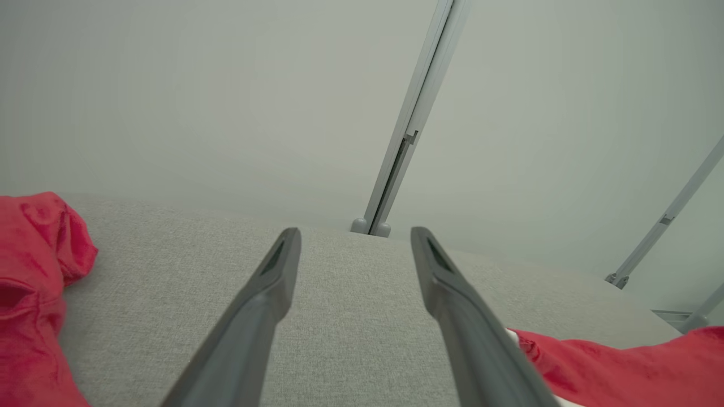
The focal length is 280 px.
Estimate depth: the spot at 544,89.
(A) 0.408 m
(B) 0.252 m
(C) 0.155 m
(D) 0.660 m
(D)
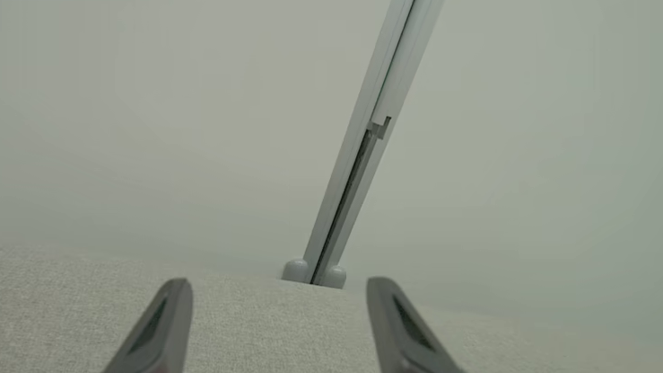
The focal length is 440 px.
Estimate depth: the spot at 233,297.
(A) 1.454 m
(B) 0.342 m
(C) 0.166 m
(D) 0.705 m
(B)
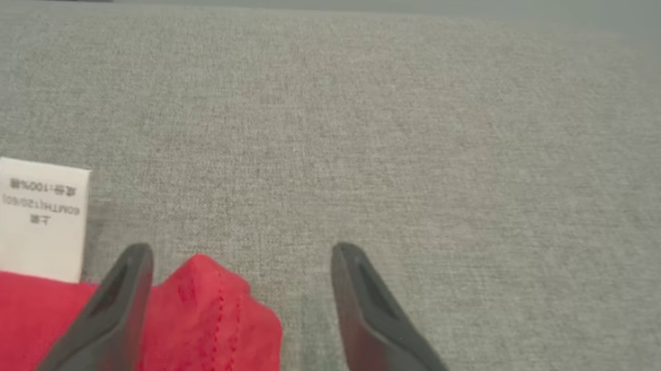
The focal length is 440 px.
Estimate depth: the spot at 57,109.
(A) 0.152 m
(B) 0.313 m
(A)
